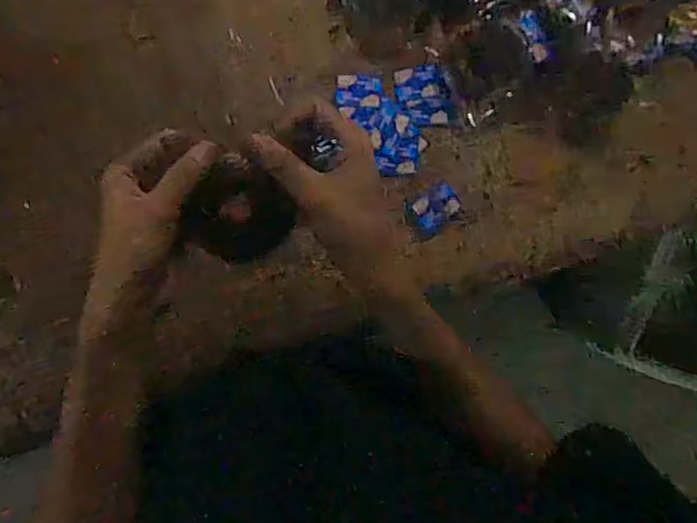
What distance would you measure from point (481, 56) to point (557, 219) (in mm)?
217

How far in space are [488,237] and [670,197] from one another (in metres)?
0.240

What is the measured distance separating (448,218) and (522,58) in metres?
0.193

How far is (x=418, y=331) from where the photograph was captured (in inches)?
19.74

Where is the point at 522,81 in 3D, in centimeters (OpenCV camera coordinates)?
(19.6, -20.3, 69.2)

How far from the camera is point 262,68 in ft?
2.150

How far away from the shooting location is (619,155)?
749mm

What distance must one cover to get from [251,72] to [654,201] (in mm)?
511

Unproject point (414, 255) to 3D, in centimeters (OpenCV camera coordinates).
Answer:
(7.5, -0.7, 69.1)

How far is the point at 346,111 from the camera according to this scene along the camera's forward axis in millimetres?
676

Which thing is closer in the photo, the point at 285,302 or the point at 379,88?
the point at 285,302

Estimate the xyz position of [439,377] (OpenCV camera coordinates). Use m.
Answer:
(0.074, 0.095, 0.500)

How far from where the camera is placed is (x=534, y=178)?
0.729 metres

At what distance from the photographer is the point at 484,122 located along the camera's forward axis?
70.2cm

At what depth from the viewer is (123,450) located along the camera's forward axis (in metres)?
0.418

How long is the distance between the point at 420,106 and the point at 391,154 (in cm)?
6.4

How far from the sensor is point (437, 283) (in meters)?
0.706

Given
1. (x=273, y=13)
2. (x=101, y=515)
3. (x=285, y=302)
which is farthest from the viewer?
(x=273, y=13)

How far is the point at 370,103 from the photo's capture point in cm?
67.7

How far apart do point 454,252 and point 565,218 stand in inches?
5.93

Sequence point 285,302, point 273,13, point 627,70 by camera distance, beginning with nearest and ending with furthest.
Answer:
point 285,302
point 273,13
point 627,70

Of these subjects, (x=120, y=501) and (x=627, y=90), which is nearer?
(x=120, y=501)
